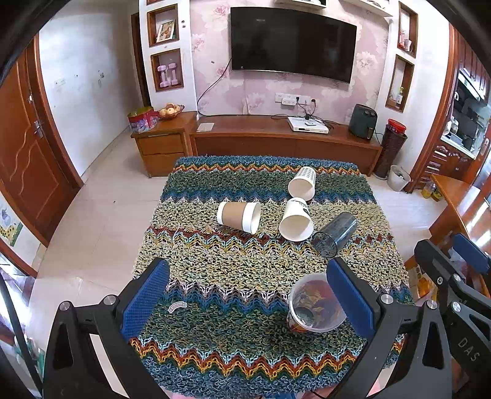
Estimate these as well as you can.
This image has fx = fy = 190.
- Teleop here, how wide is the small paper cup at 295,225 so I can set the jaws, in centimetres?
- 6.6 cm.
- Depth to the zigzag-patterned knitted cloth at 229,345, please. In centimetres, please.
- 26.5 cm.
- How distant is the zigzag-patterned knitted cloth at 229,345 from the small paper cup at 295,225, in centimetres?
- 27.2 cm.
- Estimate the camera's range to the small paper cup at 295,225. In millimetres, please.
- 383 mm.
